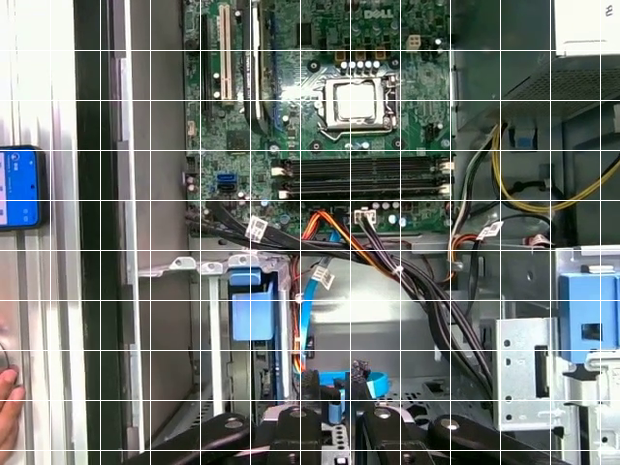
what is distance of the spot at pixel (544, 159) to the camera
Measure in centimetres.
The z-distance from the camera to the spot at pixel (544, 159) is 35.8 centimetres.
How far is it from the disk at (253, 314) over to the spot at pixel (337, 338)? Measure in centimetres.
The real-world distance between the disk at (253, 314) and the spot at pixel (337, 338) is approximately 17.6 centimetres.
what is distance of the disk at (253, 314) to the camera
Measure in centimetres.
Looking through the camera, the disk at (253, 314) is about 21.2 centimetres away.
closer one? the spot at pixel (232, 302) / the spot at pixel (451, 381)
Between the spot at pixel (232, 302) and the spot at pixel (451, 381), the one more in the foreground is the spot at pixel (232, 302).
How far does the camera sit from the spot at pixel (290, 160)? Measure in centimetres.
The estimated depth of the spot at pixel (290, 160) from the camera is 34.4 centimetres.
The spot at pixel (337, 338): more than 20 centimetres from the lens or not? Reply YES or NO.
YES
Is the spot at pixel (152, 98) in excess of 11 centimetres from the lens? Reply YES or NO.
YES
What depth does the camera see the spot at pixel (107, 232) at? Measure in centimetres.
The scene depth at the spot at pixel (107, 232) is 19.6 centimetres.
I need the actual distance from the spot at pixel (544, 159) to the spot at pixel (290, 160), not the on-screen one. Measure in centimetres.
Taking depth into account, the spot at pixel (544, 159) and the spot at pixel (290, 160) are 24.0 centimetres apart.
